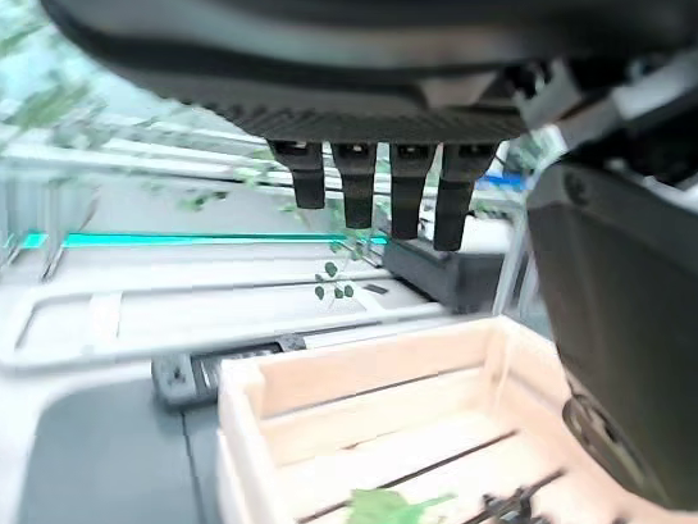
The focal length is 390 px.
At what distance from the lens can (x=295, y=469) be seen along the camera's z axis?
369 mm

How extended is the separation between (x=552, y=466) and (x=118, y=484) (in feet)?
1.35

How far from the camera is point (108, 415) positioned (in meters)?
0.44

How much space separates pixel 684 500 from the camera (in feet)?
0.24

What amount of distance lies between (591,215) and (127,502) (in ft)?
1.36

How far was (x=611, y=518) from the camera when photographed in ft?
1.09

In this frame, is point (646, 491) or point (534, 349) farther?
point (534, 349)

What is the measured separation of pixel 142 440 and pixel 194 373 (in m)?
0.09

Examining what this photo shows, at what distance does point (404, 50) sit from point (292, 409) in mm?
363

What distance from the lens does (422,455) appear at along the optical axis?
389 mm

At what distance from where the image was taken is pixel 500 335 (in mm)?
454

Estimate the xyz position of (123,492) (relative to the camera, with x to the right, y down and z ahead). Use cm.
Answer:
(-19.4, 19.9, 34.6)

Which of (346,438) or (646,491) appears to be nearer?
(646,491)

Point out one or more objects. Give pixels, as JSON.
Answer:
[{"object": "crate", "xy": [369, 381]}]

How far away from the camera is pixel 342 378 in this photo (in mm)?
384

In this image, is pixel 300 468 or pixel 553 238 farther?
pixel 300 468

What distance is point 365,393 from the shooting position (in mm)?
399

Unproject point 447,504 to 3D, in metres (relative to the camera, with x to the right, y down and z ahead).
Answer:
(0.088, 0.216, 0.340)
